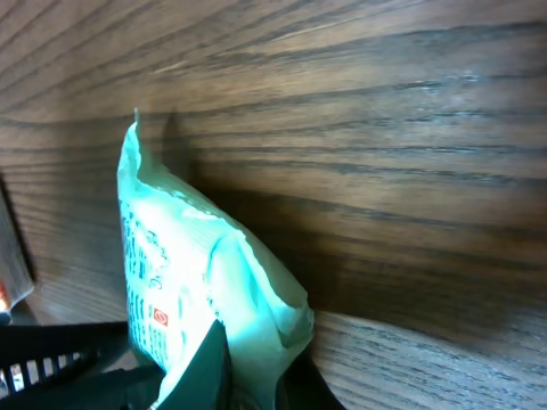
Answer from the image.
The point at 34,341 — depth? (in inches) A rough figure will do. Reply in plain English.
Roughly 5 inches.
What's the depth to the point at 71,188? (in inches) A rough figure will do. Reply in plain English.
The depth is 6 inches.
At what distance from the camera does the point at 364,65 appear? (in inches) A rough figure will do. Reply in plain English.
Close to 3 inches.
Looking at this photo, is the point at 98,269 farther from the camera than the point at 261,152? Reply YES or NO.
YES.
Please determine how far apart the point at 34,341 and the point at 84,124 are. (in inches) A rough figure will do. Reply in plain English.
I get 3 inches.
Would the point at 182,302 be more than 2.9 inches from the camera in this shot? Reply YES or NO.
YES.
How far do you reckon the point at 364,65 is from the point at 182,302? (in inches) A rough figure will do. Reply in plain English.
Best guess: 3 inches.
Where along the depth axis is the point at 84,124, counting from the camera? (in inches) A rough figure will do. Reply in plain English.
Roughly 5 inches.
